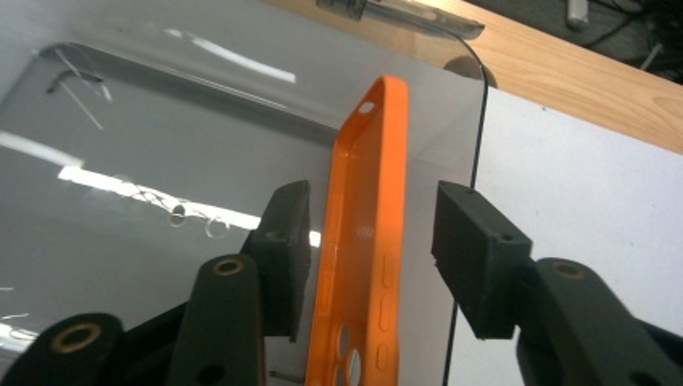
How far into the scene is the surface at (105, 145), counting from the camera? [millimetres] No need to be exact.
193
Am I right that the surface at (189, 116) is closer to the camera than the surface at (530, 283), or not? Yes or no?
no
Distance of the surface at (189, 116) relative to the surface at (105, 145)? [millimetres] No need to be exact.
47
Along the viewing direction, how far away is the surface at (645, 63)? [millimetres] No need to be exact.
1196
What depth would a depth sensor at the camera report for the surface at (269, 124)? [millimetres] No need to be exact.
216
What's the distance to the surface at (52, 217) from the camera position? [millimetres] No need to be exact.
177
